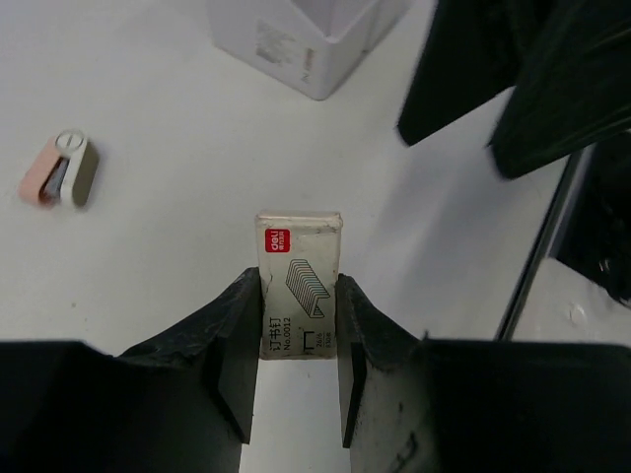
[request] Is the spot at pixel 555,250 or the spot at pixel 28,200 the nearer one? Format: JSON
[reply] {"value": "spot at pixel 28,200"}
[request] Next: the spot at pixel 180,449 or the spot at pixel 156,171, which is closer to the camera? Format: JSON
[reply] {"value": "spot at pixel 180,449"}
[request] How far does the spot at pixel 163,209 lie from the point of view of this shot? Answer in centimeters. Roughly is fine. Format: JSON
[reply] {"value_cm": 32}
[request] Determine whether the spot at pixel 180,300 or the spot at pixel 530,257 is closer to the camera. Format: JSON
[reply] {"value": "spot at pixel 180,300"}
